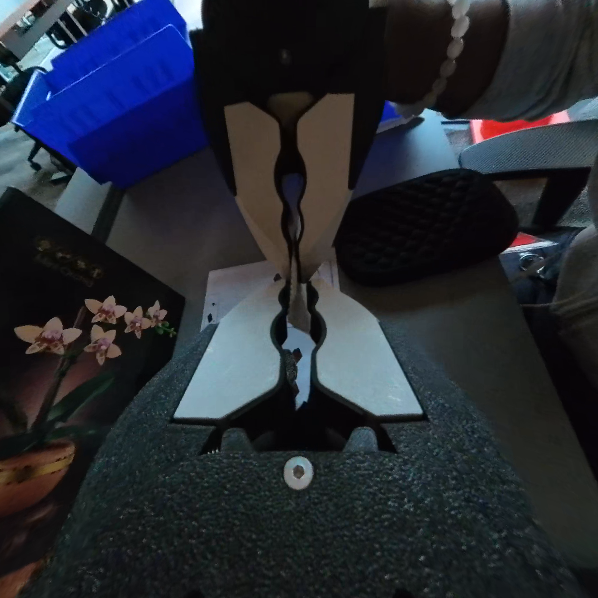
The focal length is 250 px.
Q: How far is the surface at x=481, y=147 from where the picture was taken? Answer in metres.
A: 0.390
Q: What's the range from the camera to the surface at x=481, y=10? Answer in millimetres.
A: 179
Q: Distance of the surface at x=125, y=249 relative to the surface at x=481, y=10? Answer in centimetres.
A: 49.7
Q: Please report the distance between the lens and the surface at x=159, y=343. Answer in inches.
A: 11.2
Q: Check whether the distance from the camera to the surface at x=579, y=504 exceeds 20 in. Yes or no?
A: no
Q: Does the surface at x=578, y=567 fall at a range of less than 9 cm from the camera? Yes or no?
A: no
